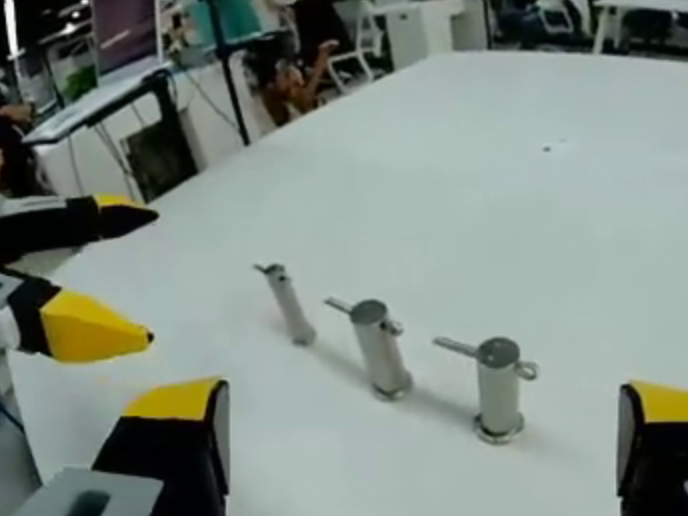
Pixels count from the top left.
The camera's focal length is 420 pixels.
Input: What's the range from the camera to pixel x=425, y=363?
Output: 25.6cm.
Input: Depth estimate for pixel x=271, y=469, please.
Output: 21.8cm.
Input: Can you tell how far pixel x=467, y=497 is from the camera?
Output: 17.9cm.
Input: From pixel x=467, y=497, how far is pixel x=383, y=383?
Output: 8.1cm.
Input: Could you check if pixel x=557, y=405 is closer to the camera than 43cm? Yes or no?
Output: Yes.
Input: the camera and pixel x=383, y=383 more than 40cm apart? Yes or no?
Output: No.
